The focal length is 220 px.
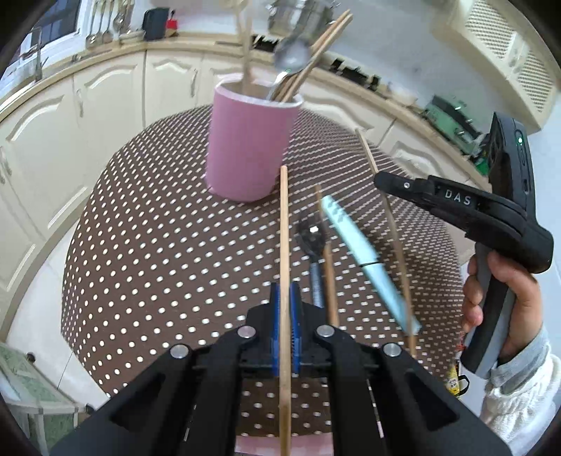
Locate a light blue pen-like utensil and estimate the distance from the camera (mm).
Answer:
(361,255), 219 mm

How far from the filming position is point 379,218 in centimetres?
28.0

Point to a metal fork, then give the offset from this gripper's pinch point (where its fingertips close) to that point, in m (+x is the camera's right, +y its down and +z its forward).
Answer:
(310, 241), offset (0.028, -0.028, 0.081)

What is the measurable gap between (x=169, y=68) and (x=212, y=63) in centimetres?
25.6

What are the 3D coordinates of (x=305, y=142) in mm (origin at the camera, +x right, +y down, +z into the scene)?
(40, -159, 348)

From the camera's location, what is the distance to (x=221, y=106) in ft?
0.50

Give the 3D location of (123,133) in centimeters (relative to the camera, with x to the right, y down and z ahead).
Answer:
(-88.2, -56.0, 85.9)

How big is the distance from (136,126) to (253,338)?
4.488ft

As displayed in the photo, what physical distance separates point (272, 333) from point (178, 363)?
1.51 inches

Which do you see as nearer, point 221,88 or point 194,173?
point 221,88

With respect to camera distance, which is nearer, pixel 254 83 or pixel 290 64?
pixel 290 64

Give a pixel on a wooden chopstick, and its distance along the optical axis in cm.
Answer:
(284, 228), 14.5 cm

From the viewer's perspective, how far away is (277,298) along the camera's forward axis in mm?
105

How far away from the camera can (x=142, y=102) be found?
0.85 metres

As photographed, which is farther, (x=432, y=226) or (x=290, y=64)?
(x=432, y=226)

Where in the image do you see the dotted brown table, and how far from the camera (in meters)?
(140,245), 0.160 meters

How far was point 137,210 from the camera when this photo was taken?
0.586ft

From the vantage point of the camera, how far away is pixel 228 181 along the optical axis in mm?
205

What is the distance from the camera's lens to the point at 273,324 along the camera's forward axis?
0.277 feet

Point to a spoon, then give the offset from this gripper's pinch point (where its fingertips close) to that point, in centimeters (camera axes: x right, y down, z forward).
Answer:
(290, 56), offset (0.8, -20.6, 2.5)

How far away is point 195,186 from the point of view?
0.22 meters

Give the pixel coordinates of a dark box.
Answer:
(156, 23)

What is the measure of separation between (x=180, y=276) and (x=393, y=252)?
240 millimetres
